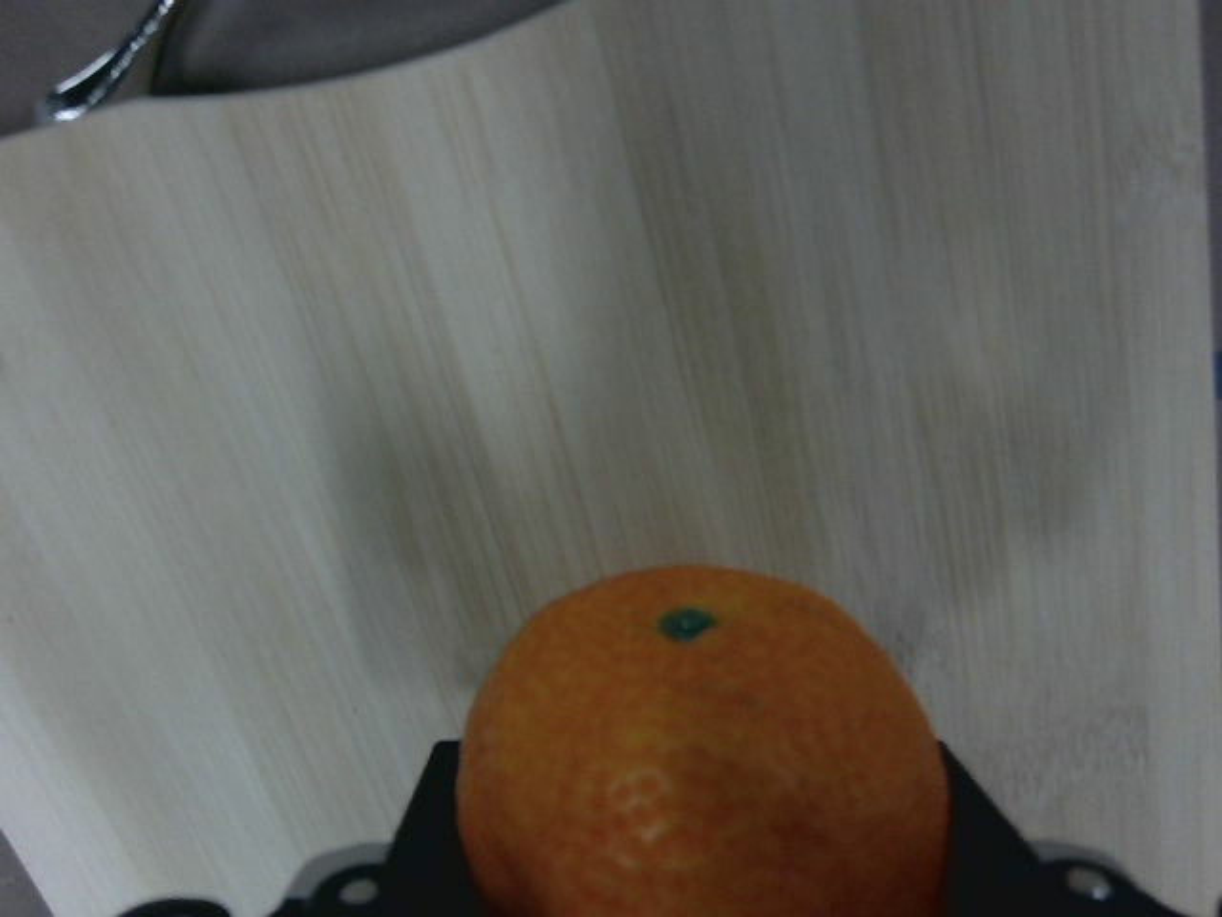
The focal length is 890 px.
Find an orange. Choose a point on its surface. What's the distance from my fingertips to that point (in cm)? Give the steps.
Where the fingertips would meet: pixel (684, 779), depth ≈ 16.0 cm
Orange: pixel (694, 744), depth ≈ 10.8 cm
Ahead = object depth − fingertip depth = 10.8 − 16.0 = -5.2 cm
Right of the fingertips ≈ -0.3 cm
Down from the fingertips ≈ -2.3 cm
Total distance = √(ahead² + right² + down²) = √((-5.2)² + (-0.3)² + (-2.3)²) = 5.7 cm
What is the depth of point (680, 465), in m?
0.154
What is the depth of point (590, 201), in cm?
14.0
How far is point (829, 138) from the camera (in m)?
0.139
